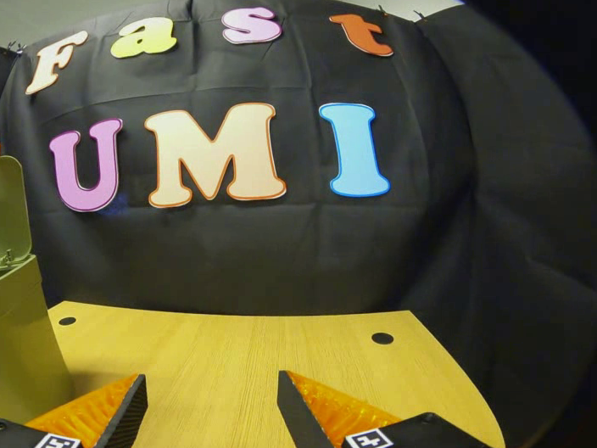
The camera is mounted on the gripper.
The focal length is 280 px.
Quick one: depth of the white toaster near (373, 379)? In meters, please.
No white toaster visible
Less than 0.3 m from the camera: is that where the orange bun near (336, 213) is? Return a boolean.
No orange bun visible
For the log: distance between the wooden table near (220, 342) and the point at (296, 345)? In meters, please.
0.172 m
